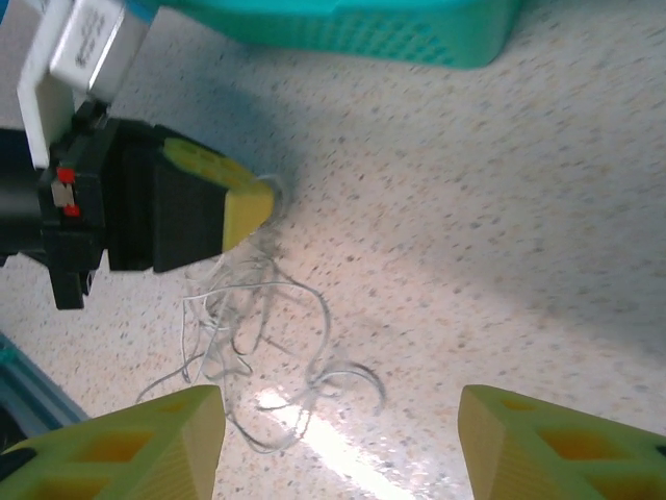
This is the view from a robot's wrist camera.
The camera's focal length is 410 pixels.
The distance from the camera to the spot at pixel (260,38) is 26.6 centimetres.
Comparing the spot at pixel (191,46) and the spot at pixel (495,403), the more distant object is the spot at pixel (191,46).
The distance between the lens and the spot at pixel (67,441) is 6.7 centimetres.
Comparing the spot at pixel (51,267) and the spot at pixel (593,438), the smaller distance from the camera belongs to the spot at pixel (593,438).
